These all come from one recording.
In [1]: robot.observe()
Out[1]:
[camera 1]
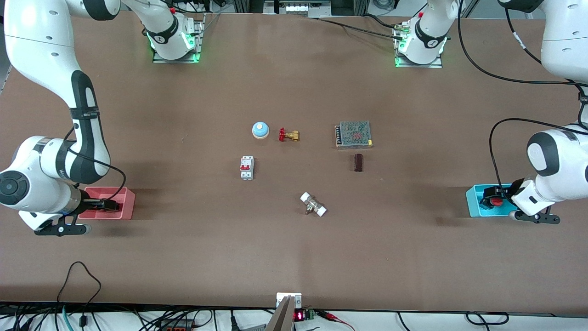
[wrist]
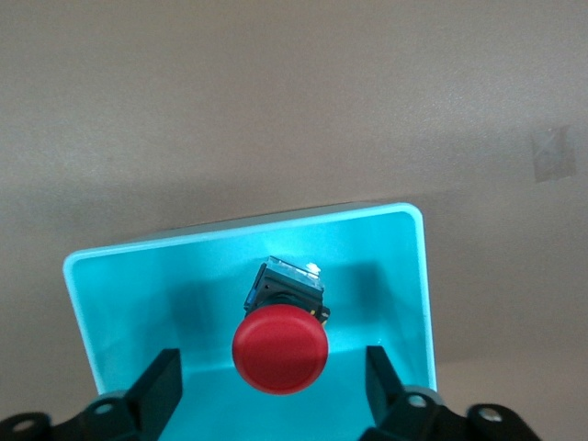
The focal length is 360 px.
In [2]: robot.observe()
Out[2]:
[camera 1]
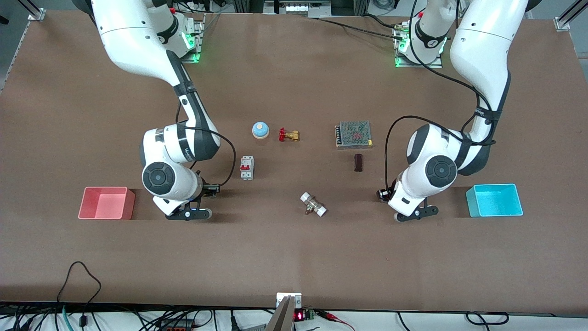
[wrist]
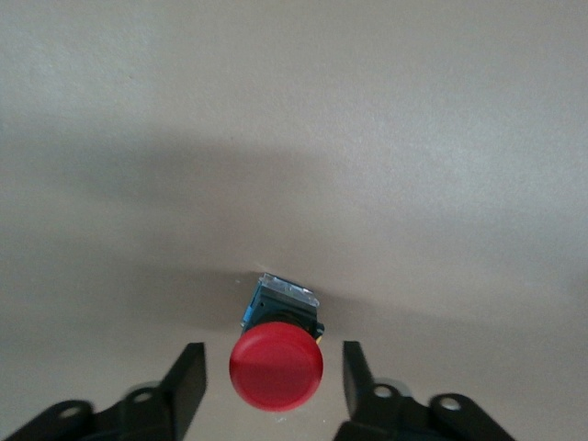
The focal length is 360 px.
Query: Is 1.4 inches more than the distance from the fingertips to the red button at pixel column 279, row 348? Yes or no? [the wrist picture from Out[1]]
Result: Yes
